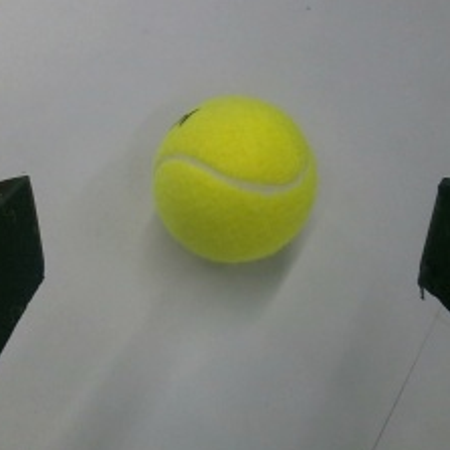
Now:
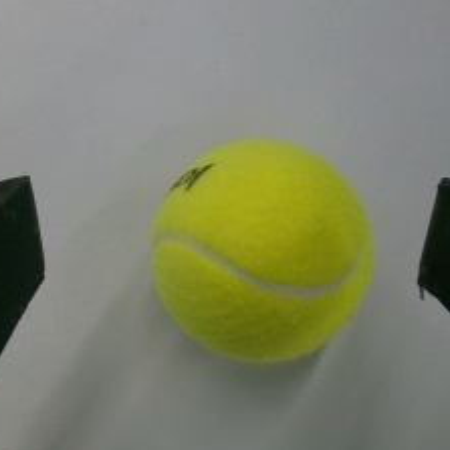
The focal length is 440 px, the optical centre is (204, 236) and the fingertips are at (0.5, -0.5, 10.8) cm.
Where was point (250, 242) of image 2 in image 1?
[225, 151]
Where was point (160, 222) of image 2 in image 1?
[160, 151]
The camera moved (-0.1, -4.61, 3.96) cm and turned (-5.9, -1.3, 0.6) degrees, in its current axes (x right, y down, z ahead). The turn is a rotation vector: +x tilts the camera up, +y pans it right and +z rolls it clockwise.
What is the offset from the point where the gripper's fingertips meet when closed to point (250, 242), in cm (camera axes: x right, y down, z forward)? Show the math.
Match in image 1: (225, 151)
Lens distortion: small
Without the rotation = (225, 151) rotated by (5.9, 1.3, -0.6) degrees = (235, 102)
Shift in y = 102 - 242 = -140 px
Pixels from centre = 102 - 236 = -134 px
Depth = (focal length × move down - pixels from centre × move ahead) / shift = (440 × (-4.61) - (-134) × 3.96) / (-140) = (-2028.4 - (-530.64)) / (-140) = -1497.76 / (-140) = 10.7 cm
Right of the camera = (x - centre x) × depth / focal length = (250 - 204) × 10.7 / 440 = 1.1 cm
Down from the camera = (y - centre y) × depth / focal length = (242 - 236) × 10.7 / 440 = 0.1 cm
Offset = (right, down, depth) - fingertips = (1.1, 0.1, 10.7) - (0.5, -0.5, 10.8) = (0.6, 0.6, -0.1) cm
Between the fingers? yes
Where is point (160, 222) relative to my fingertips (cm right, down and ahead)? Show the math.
Match in image 1: (160, 151)
Lens distortion: small
Without the rotation = (160, 151) rotated by (5.9, 1.3, -0.6) degrees = (168, 104)
Shift in y = 104 - 222 = -118 px
Pixels from centre = 104 - 236 = -132 px
Depth = (focal length × move down - pixels from centre × move ahead) / shift = (440 × (-4.61) - (-132) × 3.96) / (-118) = (-2028.4 - (-522.72)) / (-118) = -1505.68 / (-118) = 12.8 cm
Right of the camera = (x - centre x) × depth / focal length = (160 - 204) × 12.8 / 440 = -1.3 cm
Down from the camera = (y - centre y) × depth / focal length = (222 - 236) × 12.8 / 440 = -0.4 cm
Offset = (right, down, depth) - fingertips = (-1.3, -0.4, 12.8) - (0.5, -0.5, 10.8) = (-1.8, 0.1, 2.0) cm
Between the fingers? no
